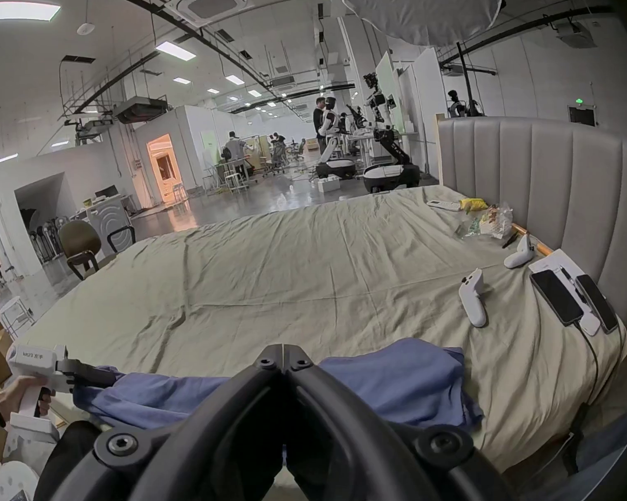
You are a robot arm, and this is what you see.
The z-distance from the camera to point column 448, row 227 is 694 mm.
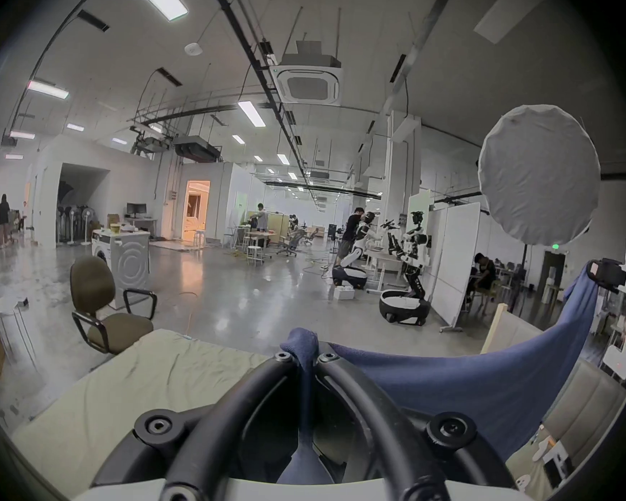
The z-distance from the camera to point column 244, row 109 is 3488 mm.
